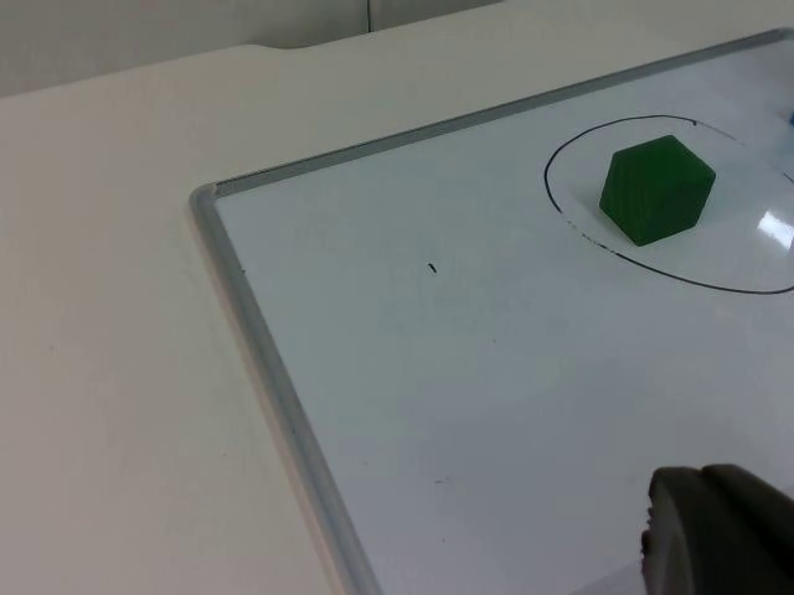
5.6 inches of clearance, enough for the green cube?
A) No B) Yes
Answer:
B) Yes
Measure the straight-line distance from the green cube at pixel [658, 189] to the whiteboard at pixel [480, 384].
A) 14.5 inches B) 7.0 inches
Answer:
B) 7.0 inches
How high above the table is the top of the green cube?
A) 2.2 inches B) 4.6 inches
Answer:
A) 2.2 inches
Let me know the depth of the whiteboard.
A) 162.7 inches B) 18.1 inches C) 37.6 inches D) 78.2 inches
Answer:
B) 18.1 inches
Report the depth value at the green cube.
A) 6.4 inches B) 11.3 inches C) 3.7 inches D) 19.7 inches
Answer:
D) 19.7 inches
